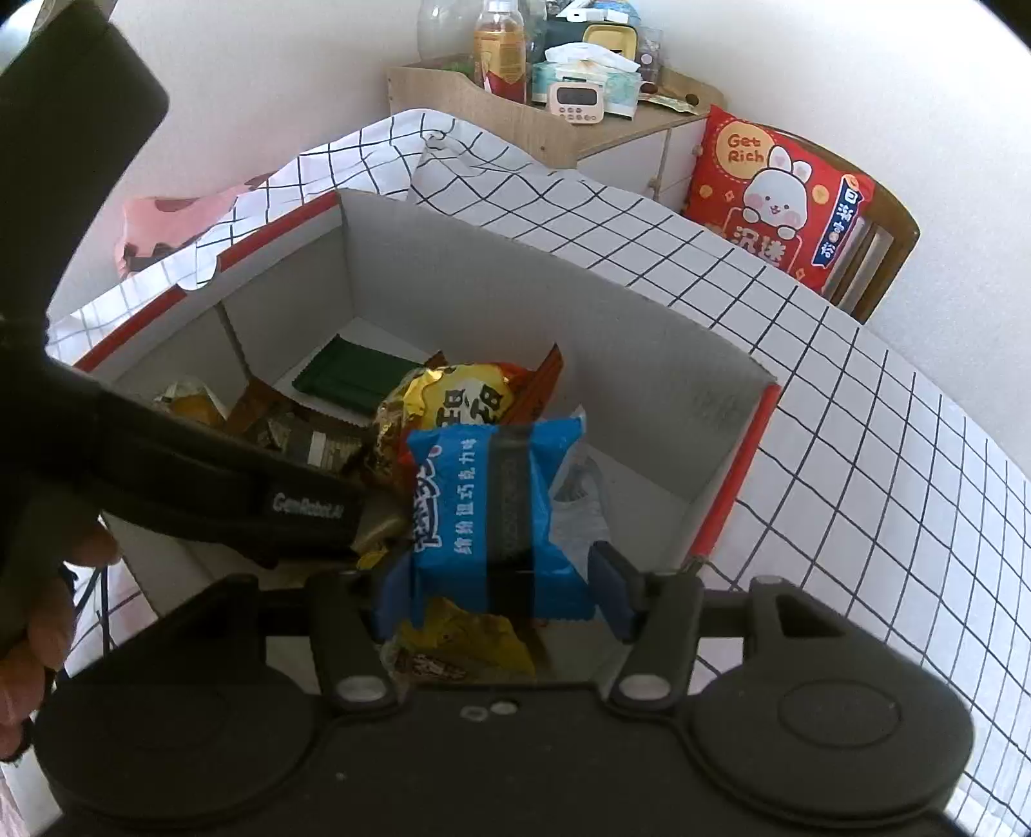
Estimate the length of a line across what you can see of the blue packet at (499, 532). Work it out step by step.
True size ~ 5.8 cm
Endpoints: (495, 426), (503, 615)
Size in the image = sqrt((503 - 495)**2 + (615 - 426)**2) = 189 px
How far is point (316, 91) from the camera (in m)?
0.503
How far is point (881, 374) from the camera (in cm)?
33.7
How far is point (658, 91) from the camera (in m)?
0.738
